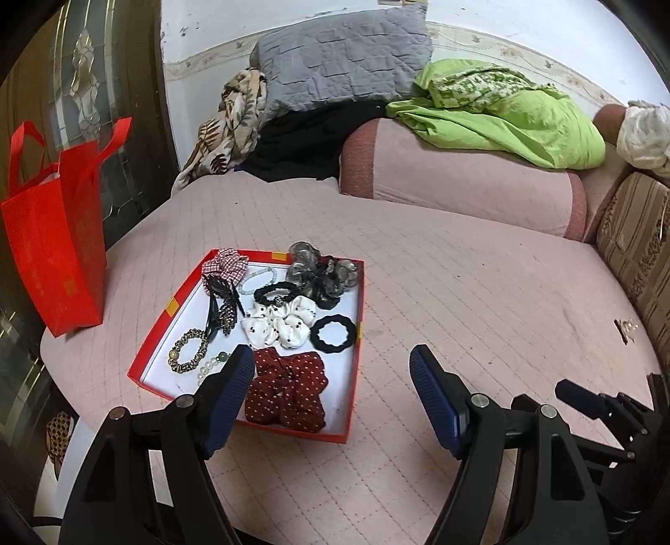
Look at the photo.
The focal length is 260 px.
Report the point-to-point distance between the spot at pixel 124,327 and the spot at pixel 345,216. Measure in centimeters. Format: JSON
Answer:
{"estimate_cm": 49.3}
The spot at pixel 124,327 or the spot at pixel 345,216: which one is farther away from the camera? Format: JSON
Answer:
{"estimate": "spot at pixel 345,216"}
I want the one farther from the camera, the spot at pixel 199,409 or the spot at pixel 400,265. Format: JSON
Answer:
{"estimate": "spot at pixel 400,265"}
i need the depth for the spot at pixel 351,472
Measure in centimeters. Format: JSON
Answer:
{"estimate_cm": 19.1}
